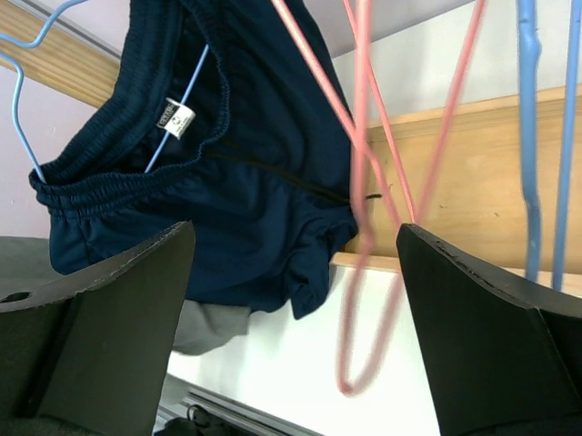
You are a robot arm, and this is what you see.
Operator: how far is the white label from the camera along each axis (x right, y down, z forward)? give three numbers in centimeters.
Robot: (-11.3, -8.8, 33.7)
